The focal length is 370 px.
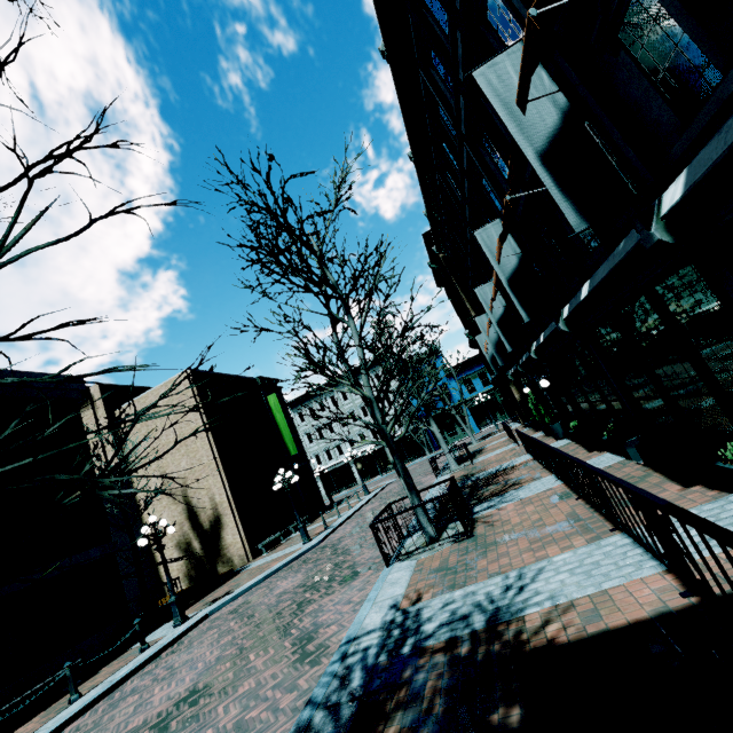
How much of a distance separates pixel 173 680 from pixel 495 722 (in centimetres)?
794

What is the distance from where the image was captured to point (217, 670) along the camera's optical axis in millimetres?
7316

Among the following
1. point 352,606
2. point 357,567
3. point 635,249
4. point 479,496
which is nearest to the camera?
point 635,249

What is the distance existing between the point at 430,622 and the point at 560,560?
2.06m

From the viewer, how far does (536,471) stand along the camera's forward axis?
36.9 feet

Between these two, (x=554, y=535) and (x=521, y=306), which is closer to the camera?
(x=554, y=535)

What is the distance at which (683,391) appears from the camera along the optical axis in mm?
6355

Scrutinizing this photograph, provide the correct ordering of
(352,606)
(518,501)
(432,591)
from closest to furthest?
(432,591) → (352,606) → (518,501)

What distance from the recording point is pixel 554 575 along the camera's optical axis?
492 centimetres

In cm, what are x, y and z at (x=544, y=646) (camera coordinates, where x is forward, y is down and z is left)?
(374, 286, -182)

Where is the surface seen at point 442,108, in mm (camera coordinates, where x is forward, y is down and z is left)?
(10805, -7614, -2245)

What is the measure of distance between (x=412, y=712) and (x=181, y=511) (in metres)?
21.7

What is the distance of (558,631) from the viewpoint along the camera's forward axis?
3.86 metres

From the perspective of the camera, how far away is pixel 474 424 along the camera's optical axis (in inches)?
1638

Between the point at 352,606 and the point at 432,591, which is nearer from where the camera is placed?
the point at 432,591

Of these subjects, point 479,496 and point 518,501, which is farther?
point 479,496

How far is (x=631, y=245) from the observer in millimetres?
5043

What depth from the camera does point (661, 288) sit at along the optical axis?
5559 millimetres

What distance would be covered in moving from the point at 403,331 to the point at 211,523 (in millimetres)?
18680

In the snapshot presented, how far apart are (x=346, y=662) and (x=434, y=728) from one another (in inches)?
84.4

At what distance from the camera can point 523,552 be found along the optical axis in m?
6.09

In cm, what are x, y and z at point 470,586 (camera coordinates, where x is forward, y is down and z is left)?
(568, 341, -161)

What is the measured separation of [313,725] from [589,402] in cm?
1111
